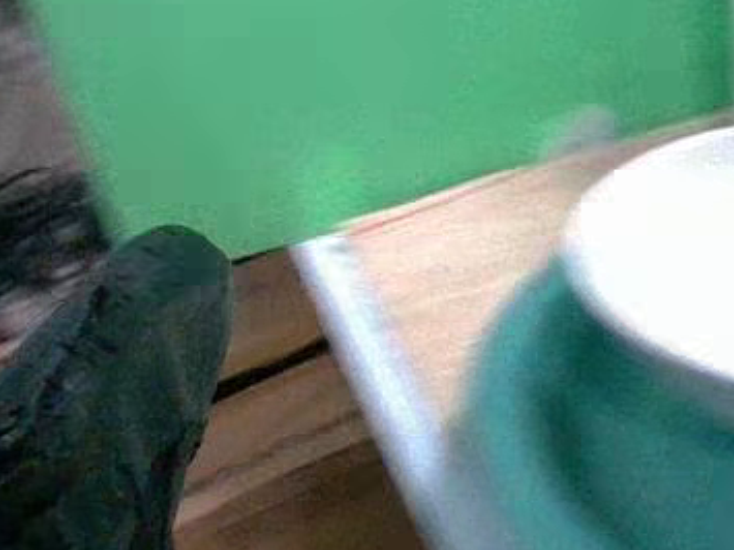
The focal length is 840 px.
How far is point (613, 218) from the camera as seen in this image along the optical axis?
27.0cm

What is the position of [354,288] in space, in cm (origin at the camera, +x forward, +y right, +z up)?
(40.5, -0.5, -0.6)

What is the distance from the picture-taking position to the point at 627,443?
10.19 inches

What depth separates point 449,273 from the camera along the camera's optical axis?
0.393m

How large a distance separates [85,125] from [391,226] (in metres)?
0.161

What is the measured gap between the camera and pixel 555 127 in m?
0.445

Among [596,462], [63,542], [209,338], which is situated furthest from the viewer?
[596,462]

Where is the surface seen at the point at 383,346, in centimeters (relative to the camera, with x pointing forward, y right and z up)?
(35.8, 0.8, -3.0)

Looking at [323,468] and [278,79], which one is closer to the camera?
[278,79]

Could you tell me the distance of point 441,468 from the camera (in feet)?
0.929

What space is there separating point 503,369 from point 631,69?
23.6 cm

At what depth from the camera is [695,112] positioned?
1.474 feet

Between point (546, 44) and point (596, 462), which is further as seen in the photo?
point (546, 44)

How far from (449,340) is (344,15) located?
0.566 feet

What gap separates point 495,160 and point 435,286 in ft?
0.328

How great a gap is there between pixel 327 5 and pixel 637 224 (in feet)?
0.682

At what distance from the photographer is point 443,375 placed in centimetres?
32.8

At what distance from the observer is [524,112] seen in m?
0.440

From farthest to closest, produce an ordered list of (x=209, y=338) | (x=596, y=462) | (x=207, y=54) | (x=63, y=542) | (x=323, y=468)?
1. (x=323, y=468)
2. (x=207, y=54)
3. (x=596, y=462)
4. (x=209, y=338)
5. (x=63, y=542)

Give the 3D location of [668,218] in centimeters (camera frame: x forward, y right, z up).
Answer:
(27.5, 10.3, 1.9)

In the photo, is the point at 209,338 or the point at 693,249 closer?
the point at 209,338

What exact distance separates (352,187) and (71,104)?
0.145 metres

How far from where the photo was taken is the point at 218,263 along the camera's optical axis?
0.099m
